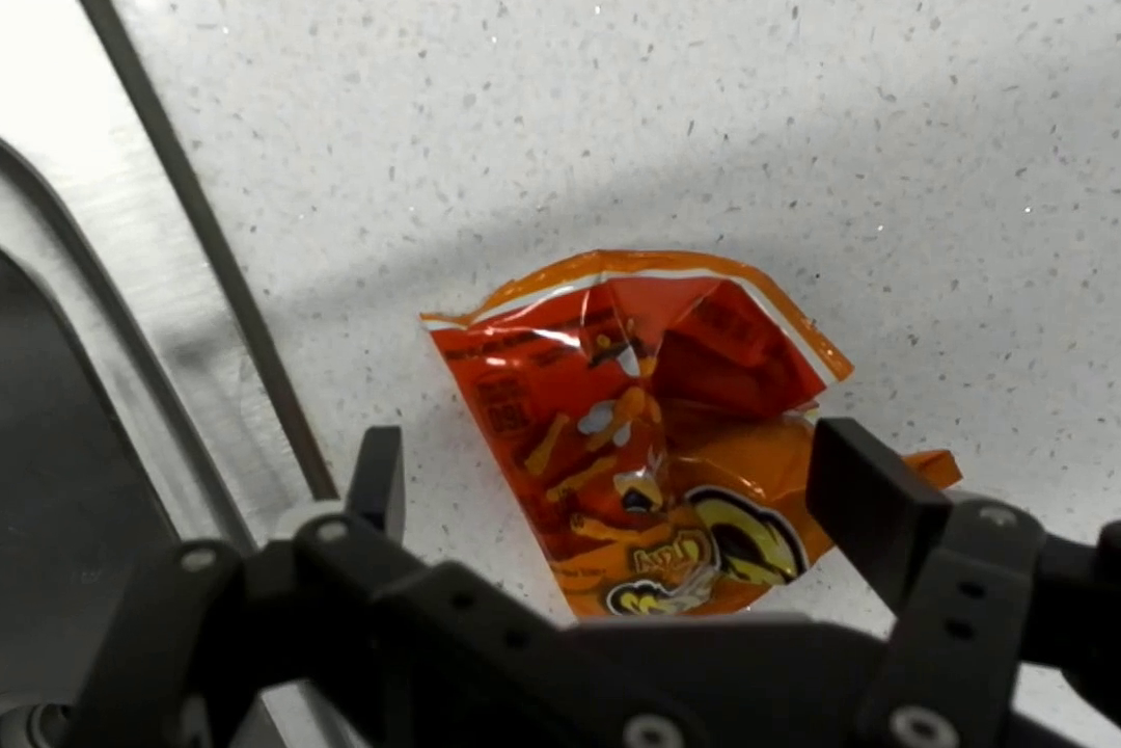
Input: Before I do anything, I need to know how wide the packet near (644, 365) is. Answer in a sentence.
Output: I'd say 90 mm.
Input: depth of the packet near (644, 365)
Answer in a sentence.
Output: The camera is 183 mm from the packet near (644, 365).
